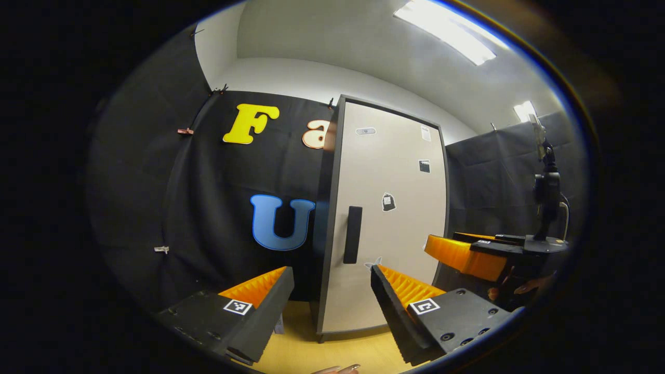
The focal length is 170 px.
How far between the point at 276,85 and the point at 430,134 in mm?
1170

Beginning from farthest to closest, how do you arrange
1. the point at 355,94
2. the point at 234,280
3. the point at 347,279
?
the point at 355,94 → the point at 234,280 → the point at 347,279

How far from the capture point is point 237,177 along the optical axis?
756mm

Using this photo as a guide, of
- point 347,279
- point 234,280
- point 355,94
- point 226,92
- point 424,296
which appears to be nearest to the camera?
point 424,296

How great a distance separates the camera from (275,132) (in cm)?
88.3

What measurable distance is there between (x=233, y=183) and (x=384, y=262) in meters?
0.776

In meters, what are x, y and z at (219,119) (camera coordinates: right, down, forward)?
(-0.689, -0.488, 0.769)

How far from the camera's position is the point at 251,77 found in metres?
0.940

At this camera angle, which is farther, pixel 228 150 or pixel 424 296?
pixel 228 150

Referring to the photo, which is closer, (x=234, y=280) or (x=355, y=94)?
(x=234, y=280)

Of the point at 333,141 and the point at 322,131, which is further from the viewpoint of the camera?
the point at 322,131

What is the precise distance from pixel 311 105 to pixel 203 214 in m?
1.025

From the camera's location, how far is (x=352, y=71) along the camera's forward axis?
1.352 metres

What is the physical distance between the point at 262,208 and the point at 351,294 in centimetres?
60.8

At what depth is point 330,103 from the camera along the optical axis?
1.093 meters

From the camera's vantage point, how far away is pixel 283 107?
943mm

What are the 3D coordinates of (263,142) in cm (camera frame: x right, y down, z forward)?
(-38.2, -30.1, 84.3)

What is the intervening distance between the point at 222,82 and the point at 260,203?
1165mm

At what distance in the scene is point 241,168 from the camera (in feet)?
2.537

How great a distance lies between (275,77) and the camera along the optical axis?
40.24 inches

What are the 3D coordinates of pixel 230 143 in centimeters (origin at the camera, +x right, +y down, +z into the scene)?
(-56.2, -29.4, 77.6)

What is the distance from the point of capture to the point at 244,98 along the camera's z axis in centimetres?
86.1

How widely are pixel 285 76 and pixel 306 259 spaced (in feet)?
5.072
